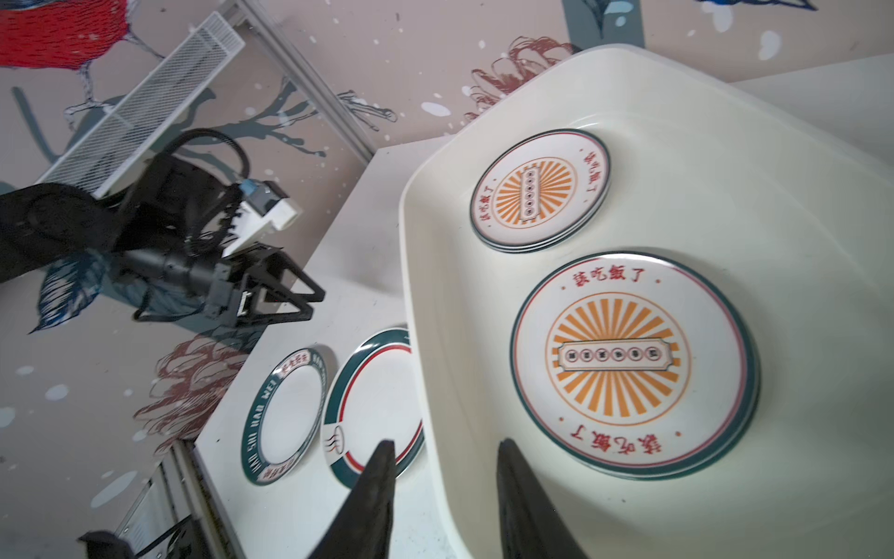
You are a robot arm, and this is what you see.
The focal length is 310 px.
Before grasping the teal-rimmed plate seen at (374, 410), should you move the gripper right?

no

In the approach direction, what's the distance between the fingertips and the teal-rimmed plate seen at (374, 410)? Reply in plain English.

22.5 centimeters from the fingertips.

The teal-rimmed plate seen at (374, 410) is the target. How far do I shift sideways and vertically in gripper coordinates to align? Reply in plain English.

Shift 8.8 centimeters left and 23.9 centimeters down.

